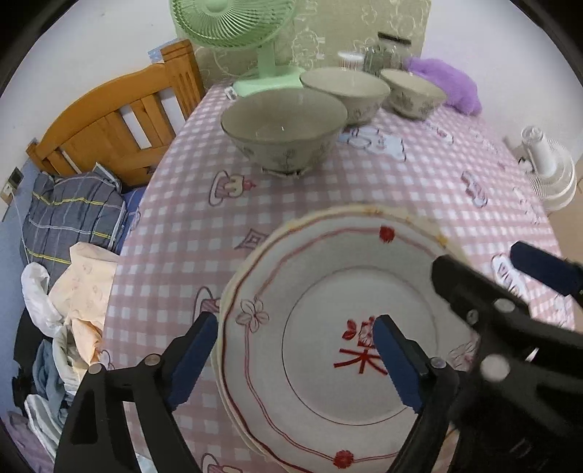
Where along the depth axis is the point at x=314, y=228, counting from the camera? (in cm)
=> 14.8
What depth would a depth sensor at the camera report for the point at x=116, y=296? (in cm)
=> 18.0
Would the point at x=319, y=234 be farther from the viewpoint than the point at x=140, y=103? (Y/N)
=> N
